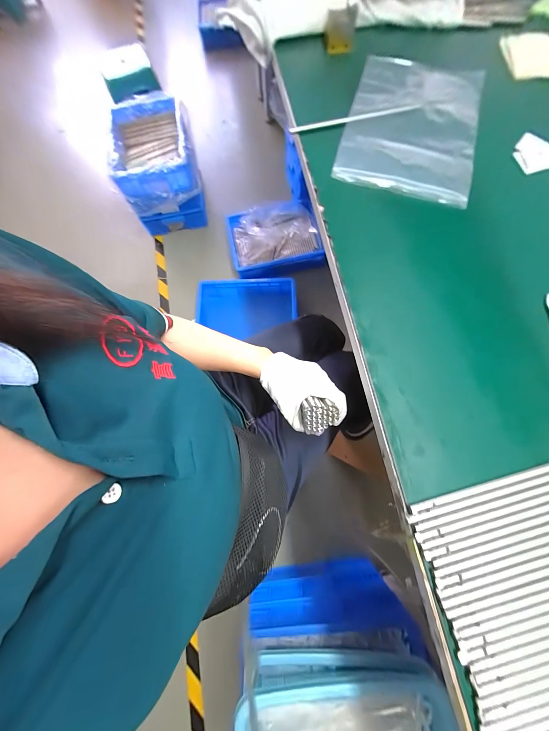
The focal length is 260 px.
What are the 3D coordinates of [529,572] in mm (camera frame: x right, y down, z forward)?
(240, 194, 241)

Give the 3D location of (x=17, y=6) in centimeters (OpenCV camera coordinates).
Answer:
(-136.1, -190.2, 135.9)

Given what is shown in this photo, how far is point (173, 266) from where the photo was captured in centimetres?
140.3

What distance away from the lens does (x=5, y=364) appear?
126 millimetres

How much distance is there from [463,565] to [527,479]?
0.110 meters

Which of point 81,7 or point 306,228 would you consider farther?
point 81,7

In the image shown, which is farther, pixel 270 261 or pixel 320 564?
pixel 270 261

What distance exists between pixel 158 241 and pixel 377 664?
1596 millimetres

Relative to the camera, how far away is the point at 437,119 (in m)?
0.407

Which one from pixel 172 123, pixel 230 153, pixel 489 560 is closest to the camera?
pixel 489 560

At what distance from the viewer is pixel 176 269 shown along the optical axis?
4.610ft

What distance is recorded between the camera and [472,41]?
45.5 centimetres

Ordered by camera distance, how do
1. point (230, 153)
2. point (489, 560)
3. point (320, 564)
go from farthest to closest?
point (230, 153)
point (320, 564)
point (489, 560)

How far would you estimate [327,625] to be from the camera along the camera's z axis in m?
0.597

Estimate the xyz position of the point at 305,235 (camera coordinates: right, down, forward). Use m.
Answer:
(0.134, -0.563, 1.115)

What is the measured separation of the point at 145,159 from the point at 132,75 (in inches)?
15.73

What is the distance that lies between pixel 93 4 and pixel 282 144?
4.501ft

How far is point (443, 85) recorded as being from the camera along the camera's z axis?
1.380 feet

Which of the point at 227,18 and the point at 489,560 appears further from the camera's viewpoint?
the point at 227,18

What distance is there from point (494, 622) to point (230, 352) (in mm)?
388

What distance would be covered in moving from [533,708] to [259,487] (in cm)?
29.3

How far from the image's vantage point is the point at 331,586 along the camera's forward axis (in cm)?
74.2

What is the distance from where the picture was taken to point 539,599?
0.773ft
